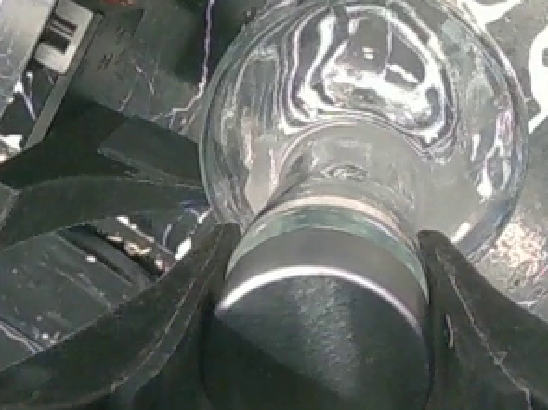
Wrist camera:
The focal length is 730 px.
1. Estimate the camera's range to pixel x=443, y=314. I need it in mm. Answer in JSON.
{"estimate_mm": 102}
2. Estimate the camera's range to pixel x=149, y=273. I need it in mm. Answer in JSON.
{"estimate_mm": 387}
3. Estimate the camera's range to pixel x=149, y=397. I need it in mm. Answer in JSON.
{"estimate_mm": 75}
